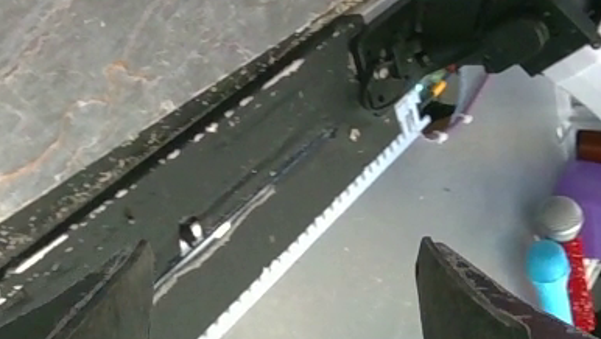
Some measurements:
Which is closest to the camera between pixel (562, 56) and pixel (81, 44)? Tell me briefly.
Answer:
Pixel (81, 44) sits closer.
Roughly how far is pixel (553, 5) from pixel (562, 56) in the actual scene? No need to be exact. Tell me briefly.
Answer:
My estimate is 42 millimeters.
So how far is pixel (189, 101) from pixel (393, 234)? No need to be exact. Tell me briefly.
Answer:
Somewhere around 251 millimeters.
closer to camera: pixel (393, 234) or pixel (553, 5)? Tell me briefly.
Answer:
Pixel (553, 5) is nearer.
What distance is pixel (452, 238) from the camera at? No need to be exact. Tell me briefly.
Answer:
Around 669 millimeters.
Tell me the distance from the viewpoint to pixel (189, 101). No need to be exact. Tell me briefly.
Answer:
The depth is 408 millimeters.
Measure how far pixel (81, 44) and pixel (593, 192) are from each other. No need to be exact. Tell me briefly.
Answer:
The distance is about 688 millimeters.
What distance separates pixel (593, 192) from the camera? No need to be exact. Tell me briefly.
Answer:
I'd estimate 836 millimeters.
